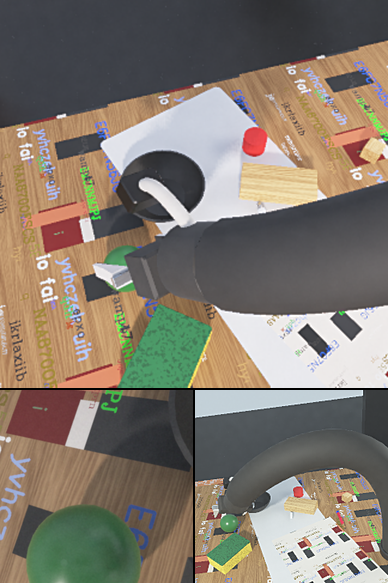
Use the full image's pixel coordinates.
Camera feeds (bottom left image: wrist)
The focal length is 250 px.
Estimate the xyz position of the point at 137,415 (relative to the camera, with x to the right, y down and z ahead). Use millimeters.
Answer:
(27, -48, 171)

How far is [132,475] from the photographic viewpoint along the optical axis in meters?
0.16

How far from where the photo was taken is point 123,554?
10.6cm

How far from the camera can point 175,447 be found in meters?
0.16

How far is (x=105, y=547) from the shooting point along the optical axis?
103 mm

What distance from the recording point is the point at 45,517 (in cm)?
16.8

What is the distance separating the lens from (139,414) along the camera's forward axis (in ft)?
0.56

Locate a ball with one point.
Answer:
(83,563)

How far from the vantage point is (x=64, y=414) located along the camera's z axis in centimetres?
18.5

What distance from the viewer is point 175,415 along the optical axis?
127 millimetres
